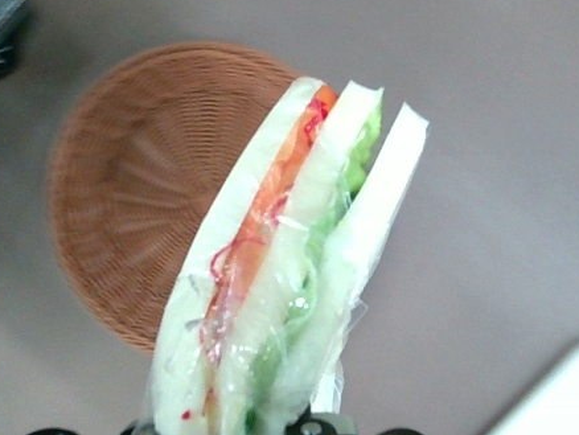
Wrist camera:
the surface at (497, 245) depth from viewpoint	0.48 meters.
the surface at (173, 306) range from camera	0.14 meters.
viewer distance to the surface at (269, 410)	0.12 meters.
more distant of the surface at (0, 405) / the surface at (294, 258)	The surface at (0, 405).
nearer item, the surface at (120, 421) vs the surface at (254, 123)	The surface at (254, 123).
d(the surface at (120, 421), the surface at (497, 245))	0.44 meters.
